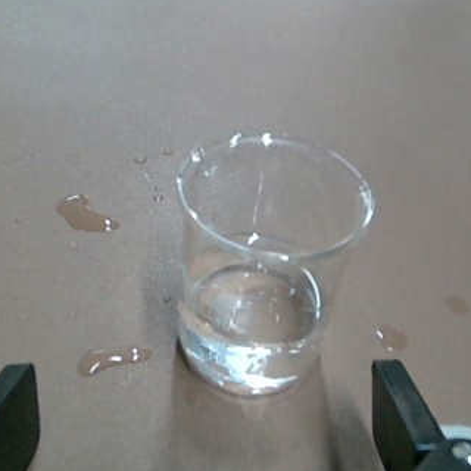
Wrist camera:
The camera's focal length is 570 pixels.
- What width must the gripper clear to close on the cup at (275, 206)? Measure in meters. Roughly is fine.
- 0.06 m
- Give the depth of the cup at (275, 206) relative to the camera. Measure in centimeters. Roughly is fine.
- 24 cm
